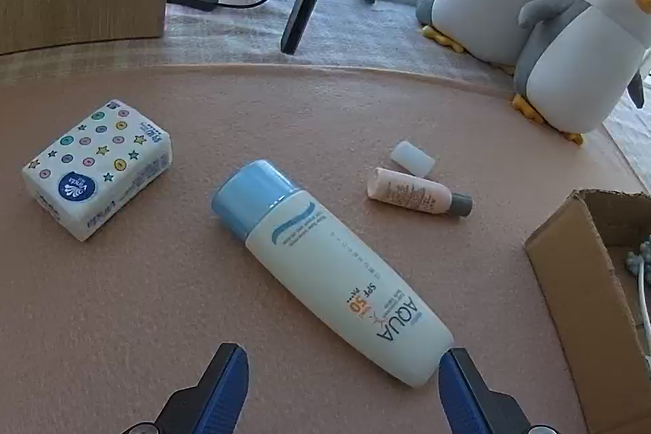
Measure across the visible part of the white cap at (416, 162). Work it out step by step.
Actual size ≈ 3.1 cm
Endpoints: (395, 147), (430, 172)
Apparent size = √((430 − 395)² + (172 − 147)²) = 43 px
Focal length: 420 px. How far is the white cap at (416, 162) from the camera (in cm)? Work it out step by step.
Distance = focal length × actual size / apparent size = 420 × 3.1 / 43 = 30.3 cm
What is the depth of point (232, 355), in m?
0.109
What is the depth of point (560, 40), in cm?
34.2
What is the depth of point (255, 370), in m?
0.189
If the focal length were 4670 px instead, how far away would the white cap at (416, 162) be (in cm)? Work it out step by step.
Distance = focal length × actual size / apparent size = 4670 × 3.1 / 43 = 336.7 cm
